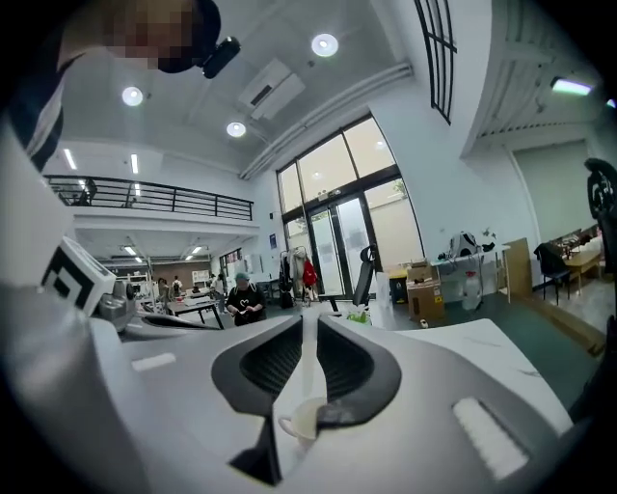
The distance between the camera and the point at (385, 325) comes out to 1.86 meters.
Out of the point at (296, 208) and the point at (348, 222), the one further from the camera is the point at (296, 208).
The estimated distance from the point at (207, 193) to the point at (296, 208) is 2.92 meters.
The real-world distance between the point at (385, 325) and the point at (348, 222) is approximately 2.33 meters.
Looking through the camera, the point at (274, 179) is about 4.69 meters away.
Straight-line distance, the point at (274, 179) to the point at (376, 168): 3.32 meters.
From the lens, the point at (207, 193) is about 3.94 meters away.
The point at (253, 233) and the point at (376, 168) differ in depth, and the closer of them is the point at (376, 168).
